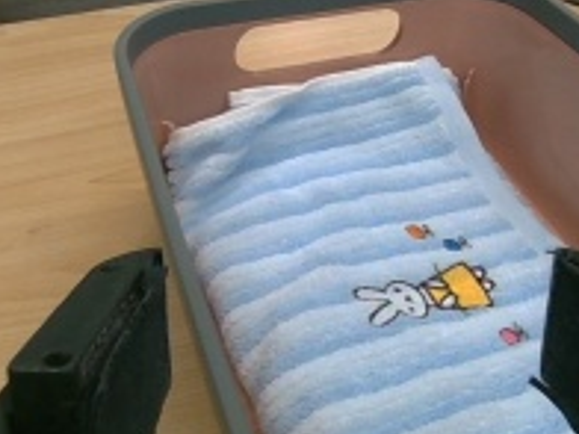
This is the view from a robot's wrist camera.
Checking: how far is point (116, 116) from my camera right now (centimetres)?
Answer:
Maybe 37.0 cm.
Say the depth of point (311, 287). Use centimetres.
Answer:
The camera is 24.7 cm from point (311, 287).
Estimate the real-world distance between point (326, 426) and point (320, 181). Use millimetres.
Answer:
Straight line: 122 mm.
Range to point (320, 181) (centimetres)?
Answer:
Its depth is about 29.4 cm.
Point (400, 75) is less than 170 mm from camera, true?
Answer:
No
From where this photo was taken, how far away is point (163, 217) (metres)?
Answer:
0.184 m from the camera.
